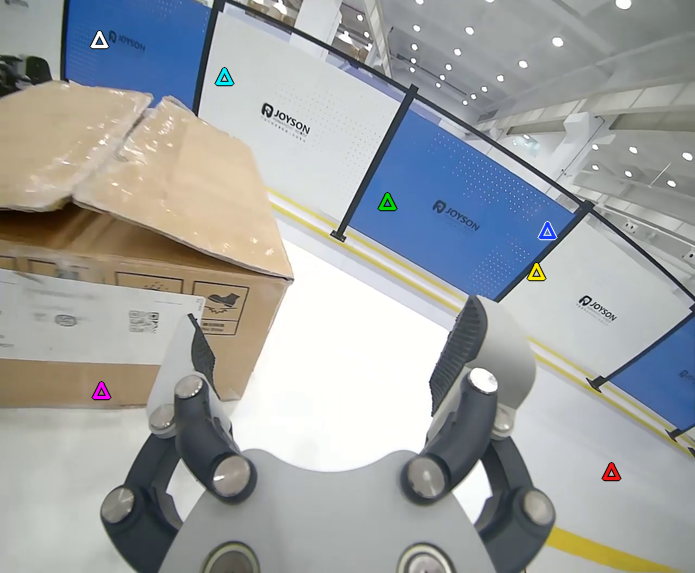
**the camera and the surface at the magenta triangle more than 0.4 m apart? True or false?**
false

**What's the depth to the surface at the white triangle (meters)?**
1.91 m

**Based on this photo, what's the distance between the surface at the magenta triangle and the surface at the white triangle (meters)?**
3.31 m

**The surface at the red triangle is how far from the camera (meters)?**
1.46 m

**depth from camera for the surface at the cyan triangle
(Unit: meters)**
1.90 m

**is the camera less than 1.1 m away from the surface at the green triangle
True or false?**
false

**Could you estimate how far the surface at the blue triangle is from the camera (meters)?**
1.89 m

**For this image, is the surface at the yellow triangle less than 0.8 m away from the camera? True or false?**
false

